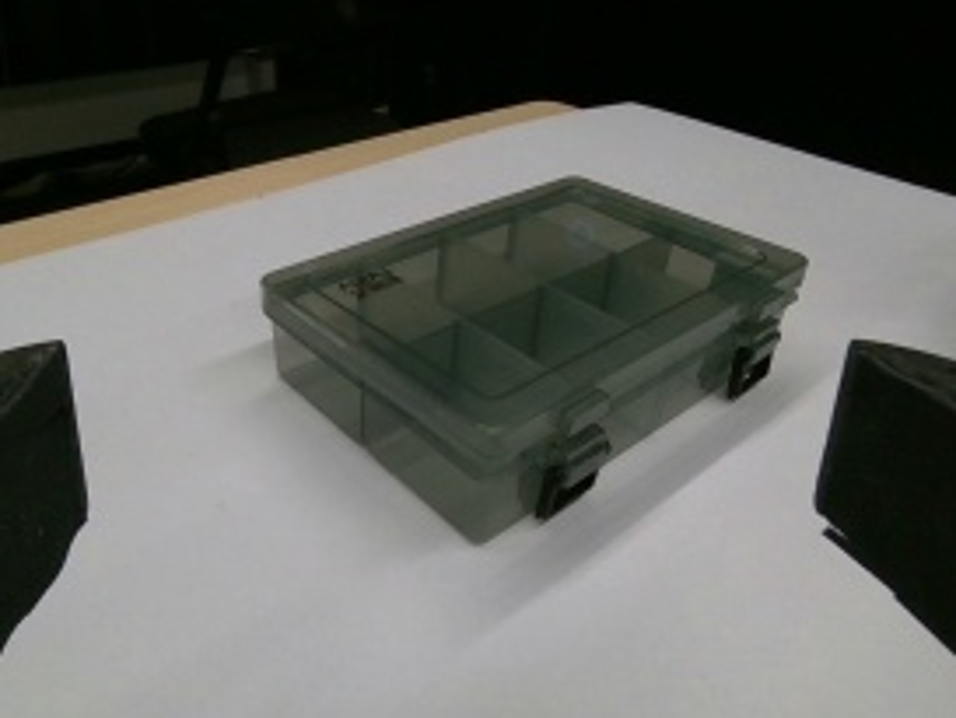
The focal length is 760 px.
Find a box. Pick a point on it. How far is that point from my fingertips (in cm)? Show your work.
Where the fingertips would meet: pixel (470, 381), depth: about 11.2 cm
Box: pixel (548, 373), depth: about 25.2 cm
Forward = object depth - fingertip depth = 25.2 - 11.2 = 14.0 cm
Right of the fingertips: about 3.8 cm
Down from the fingertips: about 0.0 cm
Total distance = sqrt(forward^2 + right^2 + down^2) = sqrt(14.0^2 + 3.8^2 + 0.0^2) = 14.5 cm
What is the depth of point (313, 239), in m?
0.443
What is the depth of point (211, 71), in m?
0.981
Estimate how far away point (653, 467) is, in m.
0.291
